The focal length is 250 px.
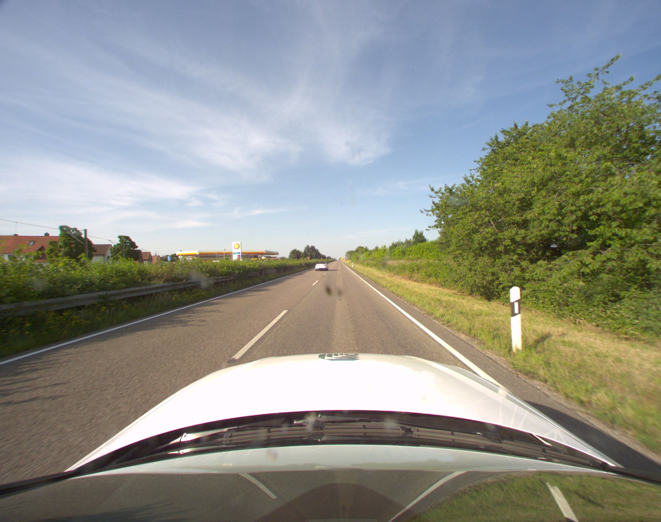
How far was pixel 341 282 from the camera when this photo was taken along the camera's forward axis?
58.5 feet

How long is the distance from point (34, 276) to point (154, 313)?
2974 millimetres

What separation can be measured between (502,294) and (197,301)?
12.3 m

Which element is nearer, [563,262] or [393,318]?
[393,318]

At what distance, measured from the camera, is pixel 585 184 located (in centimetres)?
785

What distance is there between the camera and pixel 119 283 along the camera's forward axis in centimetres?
749

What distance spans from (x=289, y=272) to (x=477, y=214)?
20.9 meters

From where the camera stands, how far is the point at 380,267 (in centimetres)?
4096

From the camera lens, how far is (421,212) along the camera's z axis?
12.5 m

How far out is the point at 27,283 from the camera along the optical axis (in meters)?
5.21

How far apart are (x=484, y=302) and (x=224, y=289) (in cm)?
1194

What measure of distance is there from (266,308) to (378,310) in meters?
3.67

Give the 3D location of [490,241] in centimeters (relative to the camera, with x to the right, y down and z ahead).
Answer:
(671, -78, 1069)

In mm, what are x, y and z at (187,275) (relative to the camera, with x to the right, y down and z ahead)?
(-6153, 676, 10298)

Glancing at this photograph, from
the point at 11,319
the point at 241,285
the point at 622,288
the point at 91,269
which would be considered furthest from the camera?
the point at 241,285

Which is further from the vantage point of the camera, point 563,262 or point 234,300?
point 234,300

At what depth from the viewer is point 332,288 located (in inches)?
539

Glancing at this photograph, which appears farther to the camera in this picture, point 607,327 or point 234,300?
point 234,300

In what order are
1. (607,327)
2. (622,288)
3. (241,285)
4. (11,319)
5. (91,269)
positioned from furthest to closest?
(241,285) → (91,269) → (622,288) → (607,327) → (11,319)

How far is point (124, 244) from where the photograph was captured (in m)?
66.7

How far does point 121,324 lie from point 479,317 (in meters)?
9.11

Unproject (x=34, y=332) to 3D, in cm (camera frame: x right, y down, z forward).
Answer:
(-608, 146, 501)

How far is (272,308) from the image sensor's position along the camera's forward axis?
313 inches
